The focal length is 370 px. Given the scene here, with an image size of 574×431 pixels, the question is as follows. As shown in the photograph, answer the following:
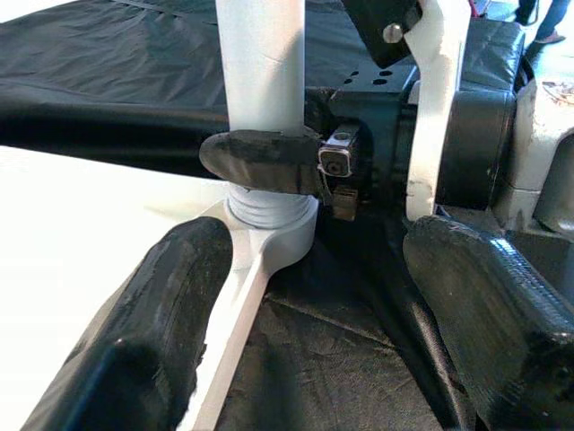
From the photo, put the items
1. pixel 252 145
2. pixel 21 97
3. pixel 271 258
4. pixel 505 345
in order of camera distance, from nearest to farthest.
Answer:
pixel 505 345, pixel 252 145, pixel 271 258, pixel 21 97

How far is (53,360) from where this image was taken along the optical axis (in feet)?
0.563

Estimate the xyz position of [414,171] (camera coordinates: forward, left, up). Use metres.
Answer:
(0.127, -0.043, 0.015)

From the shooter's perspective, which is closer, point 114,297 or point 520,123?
point 114,297

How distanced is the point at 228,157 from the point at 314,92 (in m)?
0.052

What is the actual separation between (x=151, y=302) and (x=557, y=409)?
6.6cm

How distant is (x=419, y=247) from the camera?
0.093 m

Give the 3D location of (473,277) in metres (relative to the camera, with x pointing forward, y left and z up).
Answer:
(0.070, -0.035, -0.012)

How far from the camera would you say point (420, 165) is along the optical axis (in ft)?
0.412

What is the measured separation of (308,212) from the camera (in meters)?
0.214

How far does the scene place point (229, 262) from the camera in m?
0.098

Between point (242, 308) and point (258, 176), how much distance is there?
2.47 inches

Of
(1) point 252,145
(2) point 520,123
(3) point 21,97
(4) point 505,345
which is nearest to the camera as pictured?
(4) point 505,345

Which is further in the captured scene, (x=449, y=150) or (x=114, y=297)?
(x=449, y=150)

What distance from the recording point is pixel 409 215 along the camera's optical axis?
0.141 meters

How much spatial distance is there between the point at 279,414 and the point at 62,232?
6.65 inches

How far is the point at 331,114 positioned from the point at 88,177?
171mm

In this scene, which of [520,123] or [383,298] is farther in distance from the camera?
[383,298]

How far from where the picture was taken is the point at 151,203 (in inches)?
9.38

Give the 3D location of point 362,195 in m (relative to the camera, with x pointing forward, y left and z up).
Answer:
(0.154, -0.030, 0.008)

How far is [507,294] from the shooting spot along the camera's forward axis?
6.3cm

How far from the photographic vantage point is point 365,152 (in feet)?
0.474
